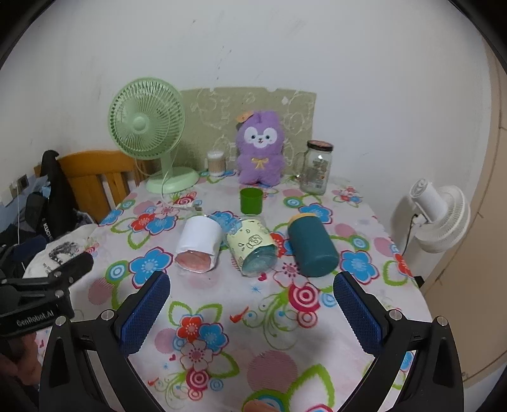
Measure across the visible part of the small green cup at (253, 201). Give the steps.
Real size ≈ 4.9 cm
Edge pixels: (240, 201), (262, 201)
Apparent size = 262 − 240 = 22 px
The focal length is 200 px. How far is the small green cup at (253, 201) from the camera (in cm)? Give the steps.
Depth = focal length × real size ÷ apparent size = 200 × 4.9 ÷ 22 = 44.5 cm
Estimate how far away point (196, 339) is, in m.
0.20
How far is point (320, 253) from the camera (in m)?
0.27
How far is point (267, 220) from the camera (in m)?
0.42
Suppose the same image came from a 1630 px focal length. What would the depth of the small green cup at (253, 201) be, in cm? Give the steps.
Depth = focal length × real size ÷ apparent size = 1630 × 4.9 ÷ 22 = 363.0 cm
